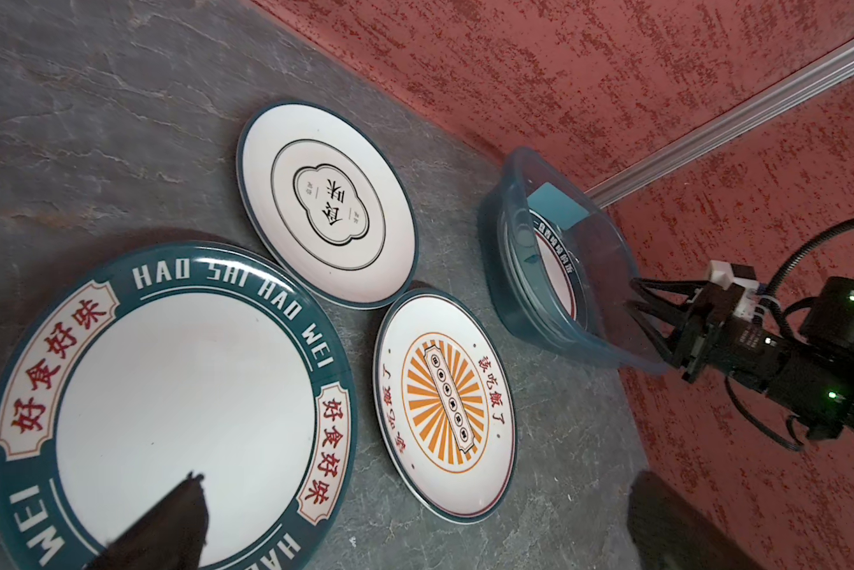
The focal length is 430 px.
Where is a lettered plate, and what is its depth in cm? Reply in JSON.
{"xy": [183, 369], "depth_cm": 23.7}
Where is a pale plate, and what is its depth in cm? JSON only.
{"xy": [442, 382], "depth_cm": 38.5}
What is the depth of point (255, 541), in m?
0.228
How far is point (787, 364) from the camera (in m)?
0.401
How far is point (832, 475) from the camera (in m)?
0.579
